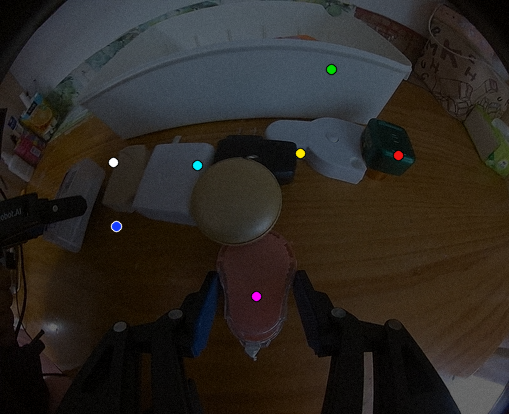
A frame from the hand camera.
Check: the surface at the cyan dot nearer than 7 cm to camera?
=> No
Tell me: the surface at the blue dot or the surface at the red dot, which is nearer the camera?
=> The surface at the red dot
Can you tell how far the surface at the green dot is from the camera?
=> 10.3 cm
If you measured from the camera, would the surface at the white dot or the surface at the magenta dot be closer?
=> The surface at the magenta dot
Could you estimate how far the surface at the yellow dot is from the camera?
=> 14.8 cm
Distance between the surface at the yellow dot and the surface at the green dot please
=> 7.5 cm
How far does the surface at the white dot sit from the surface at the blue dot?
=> 8.6 cm
